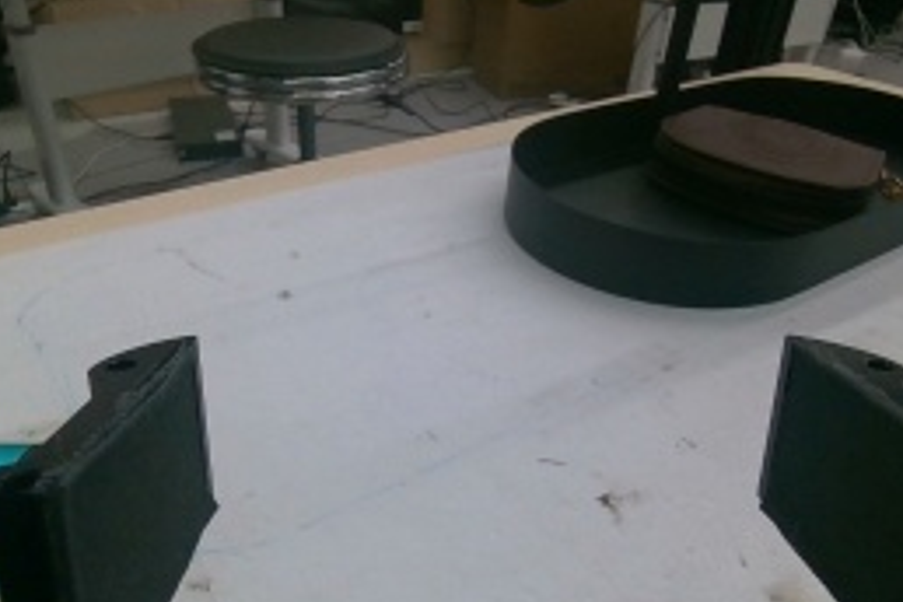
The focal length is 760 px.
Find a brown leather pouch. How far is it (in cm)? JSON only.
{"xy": [761, 169], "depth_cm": 35.7}
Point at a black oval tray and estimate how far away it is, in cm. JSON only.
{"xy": [638, 243], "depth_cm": 30.1}
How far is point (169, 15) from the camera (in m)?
1.650
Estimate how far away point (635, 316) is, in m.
0.304
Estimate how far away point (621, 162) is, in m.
0.434
